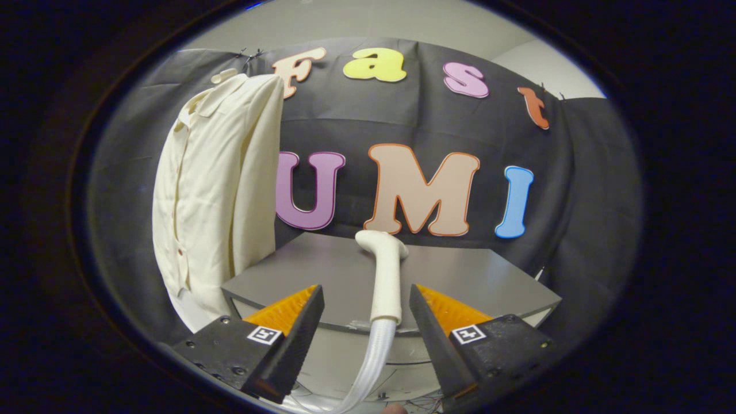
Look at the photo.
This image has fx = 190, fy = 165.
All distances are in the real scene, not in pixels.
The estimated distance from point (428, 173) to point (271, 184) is 17.5 in.
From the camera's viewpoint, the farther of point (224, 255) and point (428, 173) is point (428, 173).
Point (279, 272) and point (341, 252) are 6.0 in apart.
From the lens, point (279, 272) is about 10.8 in away.
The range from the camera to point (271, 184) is 11.6 in.
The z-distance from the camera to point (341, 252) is 15.6 in.
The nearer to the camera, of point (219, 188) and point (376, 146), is point (219, 188).
